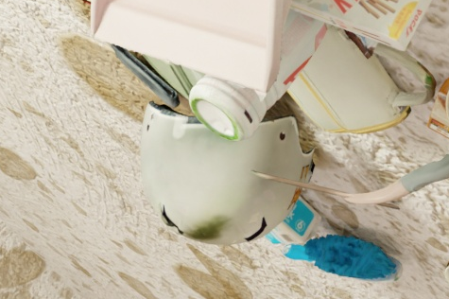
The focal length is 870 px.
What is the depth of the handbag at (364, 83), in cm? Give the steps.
Edge pixels: (327, 29), (431, 98)
Real size ≈ 13.4 cm
Size in the image = √((431 - 327)² + (98 - 29)²) = 125 px
Depth = focal length × real size / size in the image = 870 × 13.4 / 125 = 93.3 cm
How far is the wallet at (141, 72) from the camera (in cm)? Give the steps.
Edge pixels: (113, 44), (177, 107)
Real size ≈ 12.8 cm
Size in the image = √((177 - 113)² + (107 - 44)²) = 90 px
Depth = focal length × real size / size in the image = 870 × 12.8 / 90 = 123.7 cm
